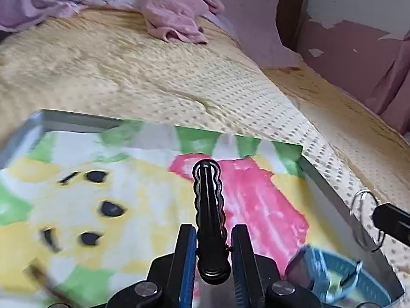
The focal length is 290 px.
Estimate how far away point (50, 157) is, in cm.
26.1
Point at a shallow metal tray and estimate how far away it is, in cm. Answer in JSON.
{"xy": [328, 202], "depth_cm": 33.3}
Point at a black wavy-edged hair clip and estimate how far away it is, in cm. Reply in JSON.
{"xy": [209, 209], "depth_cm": 12.8}
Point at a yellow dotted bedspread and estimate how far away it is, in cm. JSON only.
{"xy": [105, 68], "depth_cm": 52.7}
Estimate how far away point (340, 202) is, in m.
0.318
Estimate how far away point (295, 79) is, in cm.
128.5
